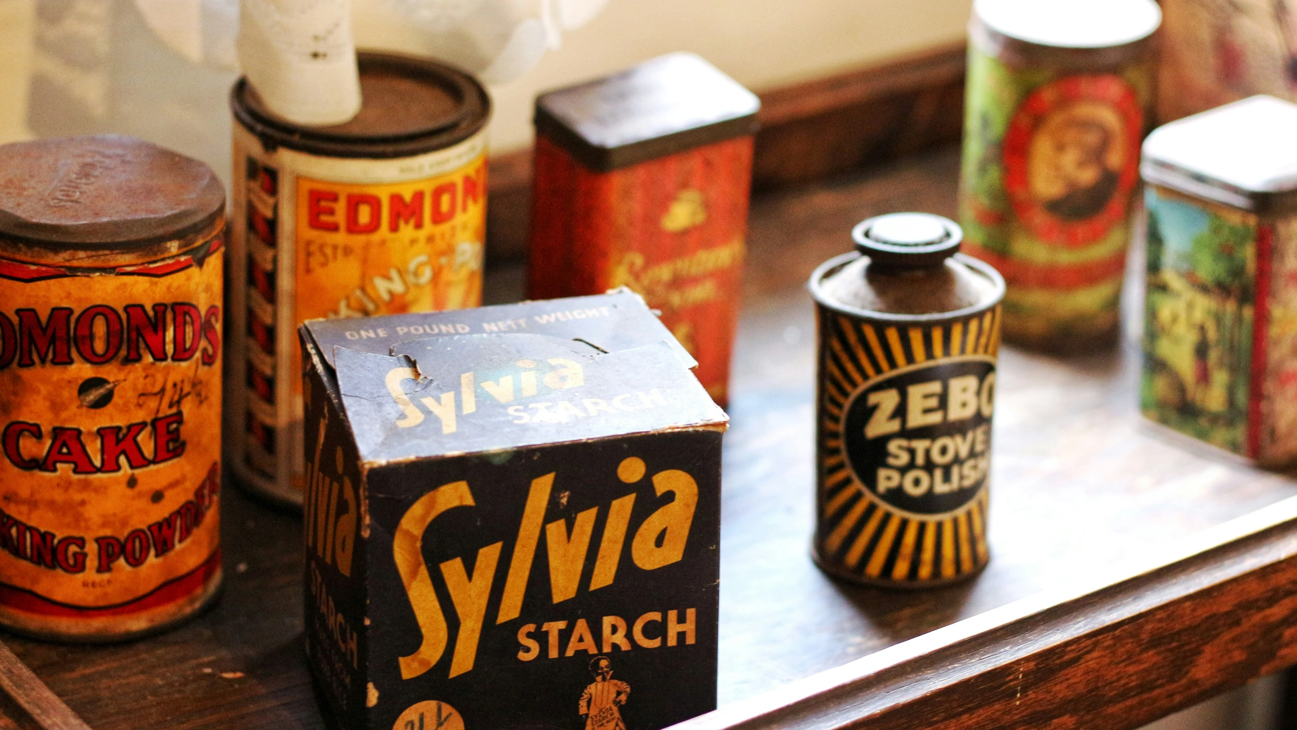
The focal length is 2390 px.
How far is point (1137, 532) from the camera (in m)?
0.84
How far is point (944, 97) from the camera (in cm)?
111.7
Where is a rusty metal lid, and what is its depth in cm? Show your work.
Location: (383, 114)
Endpoints: (243, 125), (489, 102)
Span in the image = sqrt((489 - 243)**2 + (125 - 102)**2) = 247 px
True span ~ 8.4 cm
Distance from the camera = focal length * true span / span in the image = 2390 * 8.4 / 247 = 81.3 cm
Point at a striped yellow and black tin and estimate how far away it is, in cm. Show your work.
Location: (904, 407)
Endpoints: (899, 586), (912, 215)
Span in the image = sqrt((912 - 899)**2 + (586 - 215)**2) = 371 px
True span ~ 12.1 cm
Distance from the camera = focal length * true span / span in the image = 2390 * 12.1 / 371 = 77.9 cm
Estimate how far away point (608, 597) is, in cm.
69.7
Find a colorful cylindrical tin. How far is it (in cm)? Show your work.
Location: (343, 236)
Endpoints: (230, 463), (436, 65)
Span in the image = sqrt((436 - 230)**2 + (463 - 65)**2) = 448 px
True span ~ 15.1 cm
Distance from the camera = focal length * true span / span in the image = 2390 * 15.1 / 448 = 80.6 cm
